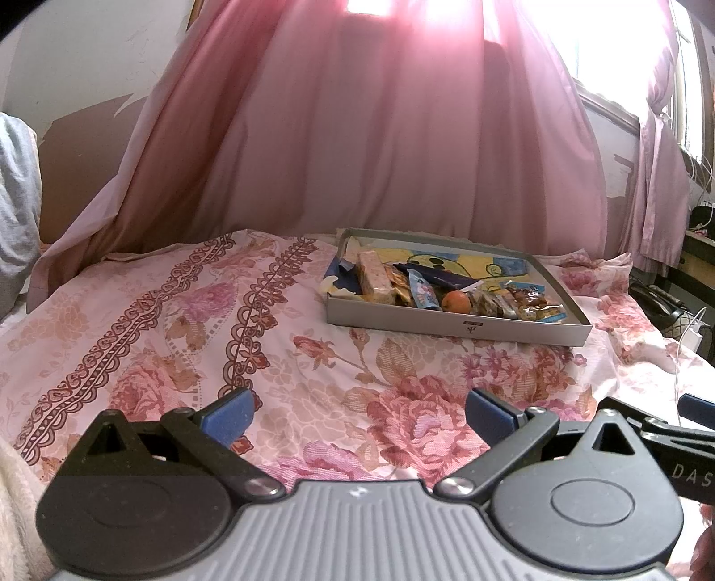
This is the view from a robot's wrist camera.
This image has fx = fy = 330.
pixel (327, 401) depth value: 12 inches.
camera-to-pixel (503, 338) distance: 15 inches.
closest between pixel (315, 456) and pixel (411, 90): Pixel (315, 456).
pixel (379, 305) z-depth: 14 inches.
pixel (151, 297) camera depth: 16 inches.
